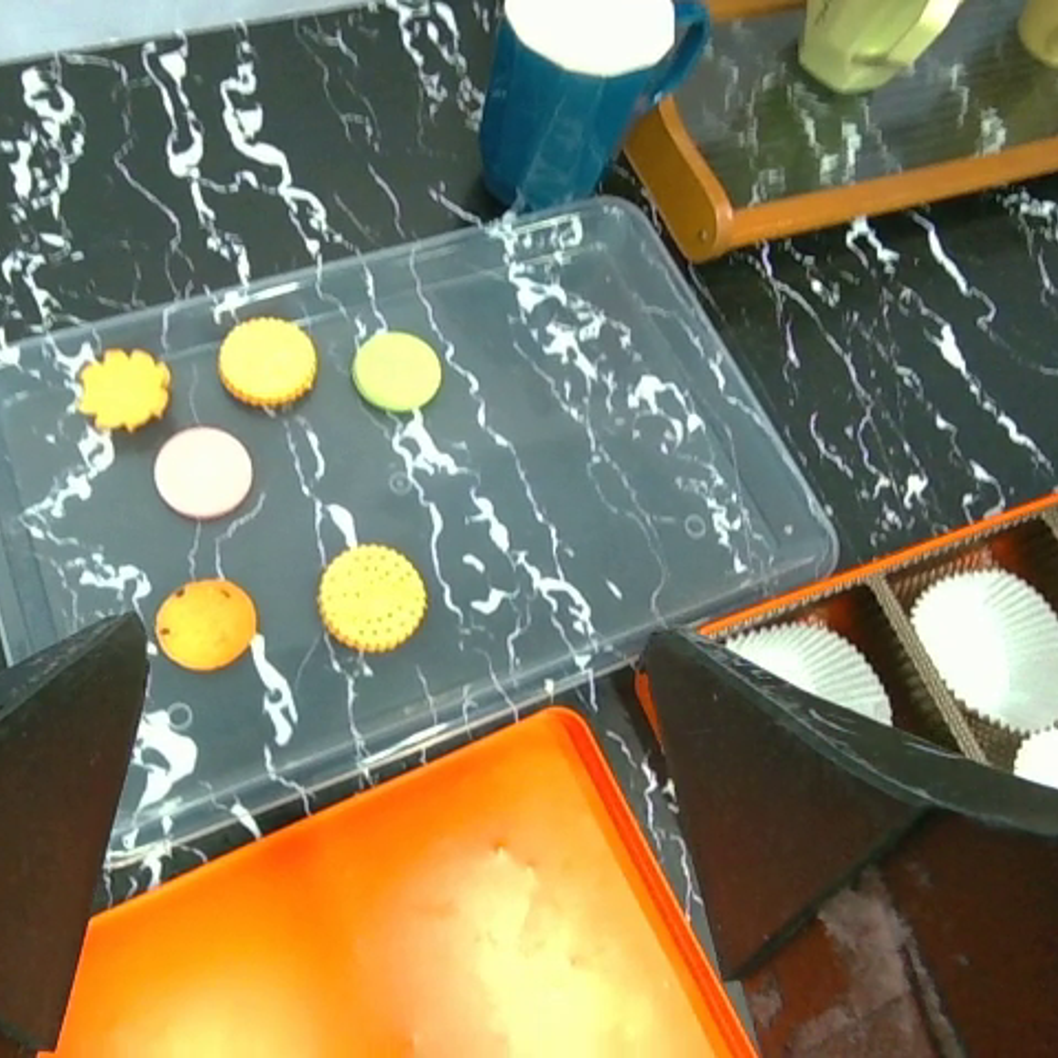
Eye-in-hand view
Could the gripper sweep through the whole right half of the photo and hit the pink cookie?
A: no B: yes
A: no
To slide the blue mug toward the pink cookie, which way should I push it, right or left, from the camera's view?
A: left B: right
A: left
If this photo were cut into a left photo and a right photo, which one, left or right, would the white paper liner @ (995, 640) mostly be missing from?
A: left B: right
A: left
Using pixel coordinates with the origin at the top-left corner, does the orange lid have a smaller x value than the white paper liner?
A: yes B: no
A: yes
